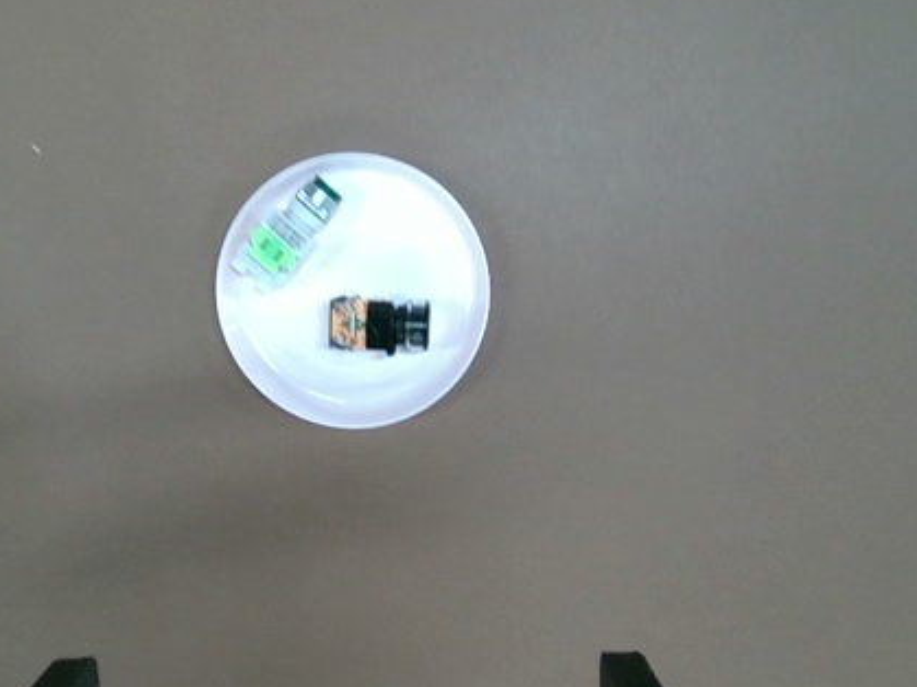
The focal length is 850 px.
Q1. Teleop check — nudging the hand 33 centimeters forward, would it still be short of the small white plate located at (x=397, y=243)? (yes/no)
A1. yes

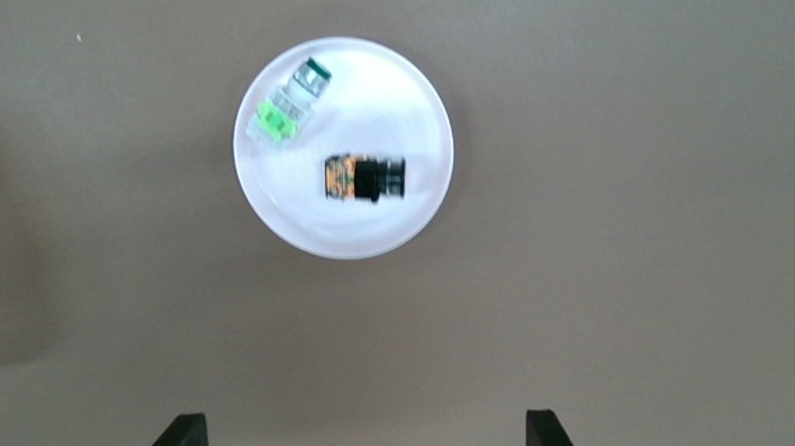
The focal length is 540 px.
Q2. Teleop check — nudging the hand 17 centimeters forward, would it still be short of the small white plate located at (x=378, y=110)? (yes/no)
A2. yes

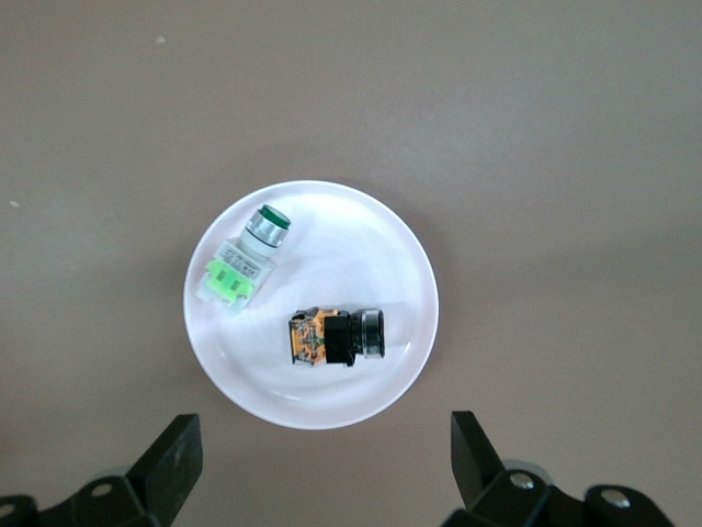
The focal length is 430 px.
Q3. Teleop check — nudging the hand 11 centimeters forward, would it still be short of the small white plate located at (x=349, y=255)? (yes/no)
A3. yes

